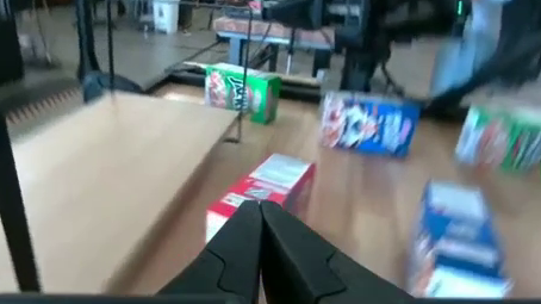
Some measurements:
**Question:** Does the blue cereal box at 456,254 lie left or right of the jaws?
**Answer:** right

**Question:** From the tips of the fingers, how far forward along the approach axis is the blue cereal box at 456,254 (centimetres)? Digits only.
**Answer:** 11.1

